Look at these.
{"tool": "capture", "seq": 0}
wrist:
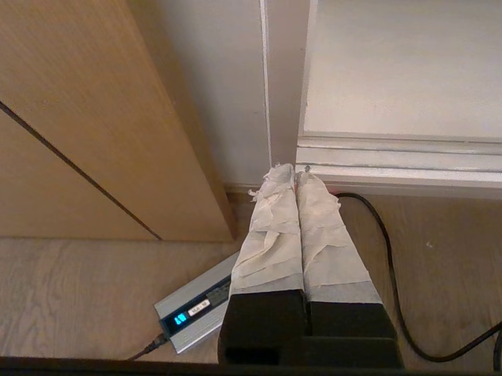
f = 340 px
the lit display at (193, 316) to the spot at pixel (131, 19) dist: 53.5 centimeters.
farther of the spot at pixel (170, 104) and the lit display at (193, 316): The lit display at (193, 316).
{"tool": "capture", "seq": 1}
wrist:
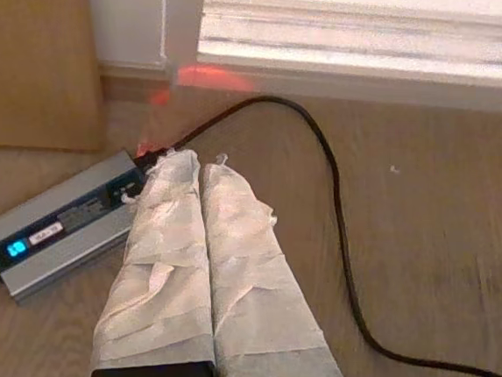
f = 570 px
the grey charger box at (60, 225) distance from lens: 67.5 centimeters.
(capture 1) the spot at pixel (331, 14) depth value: 85.8 centimeters.
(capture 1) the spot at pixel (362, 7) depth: 86.7 centimeters.
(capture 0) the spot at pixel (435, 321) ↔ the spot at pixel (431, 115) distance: 43.4 centimeters.
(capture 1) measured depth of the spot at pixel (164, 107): 83.0 centimeters.
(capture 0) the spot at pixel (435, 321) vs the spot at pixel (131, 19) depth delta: 42.3 centimeters.
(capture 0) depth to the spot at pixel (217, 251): 73.1 centimeters.
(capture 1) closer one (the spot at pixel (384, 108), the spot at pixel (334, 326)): The spot at pixel (334, 326).
